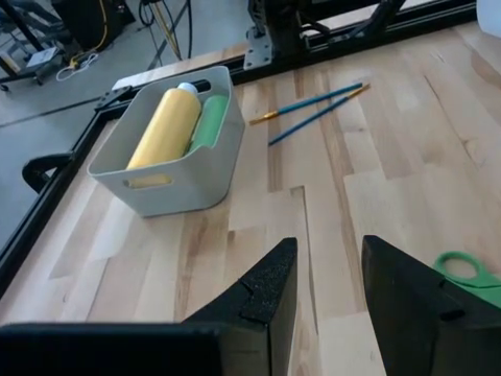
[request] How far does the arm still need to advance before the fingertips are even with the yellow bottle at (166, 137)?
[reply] 11.3 inches
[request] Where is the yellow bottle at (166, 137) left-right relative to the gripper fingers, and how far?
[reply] 6.4 inches to the left
